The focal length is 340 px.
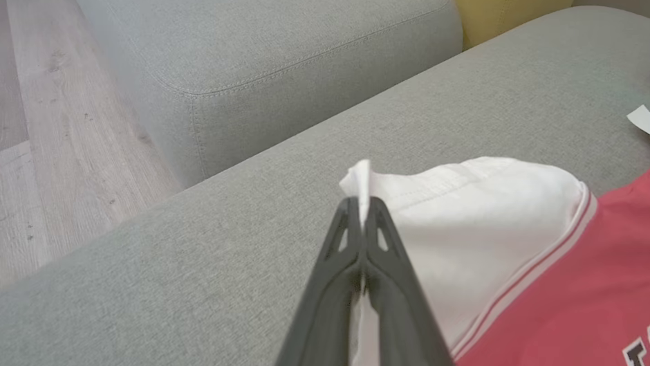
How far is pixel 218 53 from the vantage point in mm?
461

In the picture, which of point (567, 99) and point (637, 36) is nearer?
point (567, 99)

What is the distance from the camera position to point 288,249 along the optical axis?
0.238m

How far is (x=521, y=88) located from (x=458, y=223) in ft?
0.982

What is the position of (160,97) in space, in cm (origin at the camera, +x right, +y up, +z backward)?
(-21.7, 11.4, -46.7)

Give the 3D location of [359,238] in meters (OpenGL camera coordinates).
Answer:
(0.009, -0.014, -0.085)

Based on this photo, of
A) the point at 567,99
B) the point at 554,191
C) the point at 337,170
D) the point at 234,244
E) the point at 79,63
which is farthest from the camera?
the point at 79,63

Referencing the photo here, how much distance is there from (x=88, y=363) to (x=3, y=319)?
0.085m

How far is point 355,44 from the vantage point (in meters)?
0.506

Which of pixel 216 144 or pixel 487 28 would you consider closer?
pixel 216 144

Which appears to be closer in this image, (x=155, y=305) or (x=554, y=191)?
(x=554, y=191)

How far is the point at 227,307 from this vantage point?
0.217m

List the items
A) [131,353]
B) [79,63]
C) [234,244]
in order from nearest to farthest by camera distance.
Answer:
[131,353]
[234,244]
[79,63]

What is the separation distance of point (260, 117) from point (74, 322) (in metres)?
0.306

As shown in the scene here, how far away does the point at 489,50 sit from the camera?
0.421 meters

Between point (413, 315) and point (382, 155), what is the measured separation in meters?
0.235

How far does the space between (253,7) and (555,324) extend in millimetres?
540

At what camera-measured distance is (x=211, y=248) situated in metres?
0.250

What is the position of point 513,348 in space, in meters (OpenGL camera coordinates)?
(0.104, -0.092, -0.177)

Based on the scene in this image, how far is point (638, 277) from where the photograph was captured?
0.184m

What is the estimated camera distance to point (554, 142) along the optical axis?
276 mm

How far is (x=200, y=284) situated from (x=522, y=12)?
72.7 cm

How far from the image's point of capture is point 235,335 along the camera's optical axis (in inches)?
8.04
